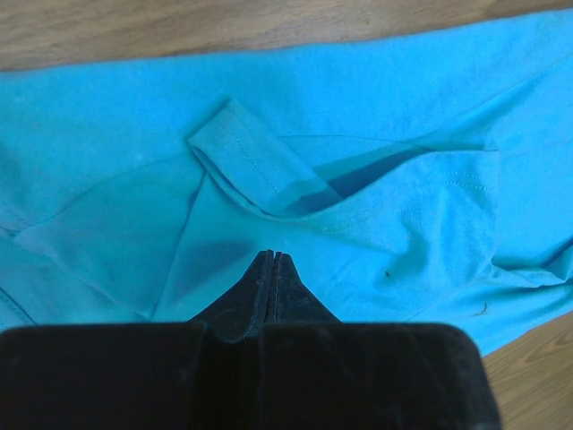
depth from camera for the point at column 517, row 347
11.5in
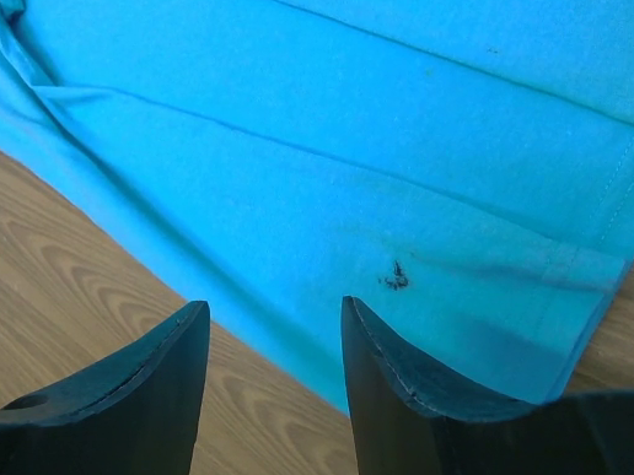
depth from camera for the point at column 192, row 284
10.0in
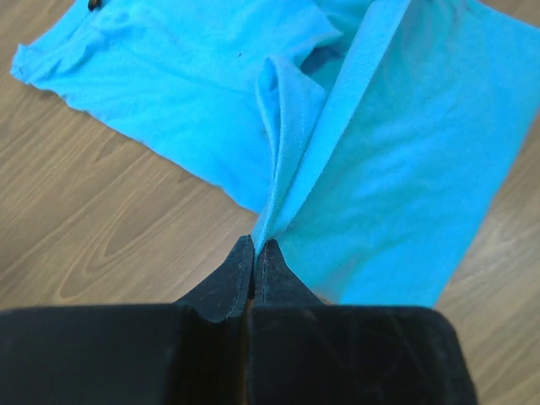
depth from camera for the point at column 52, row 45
12.9in
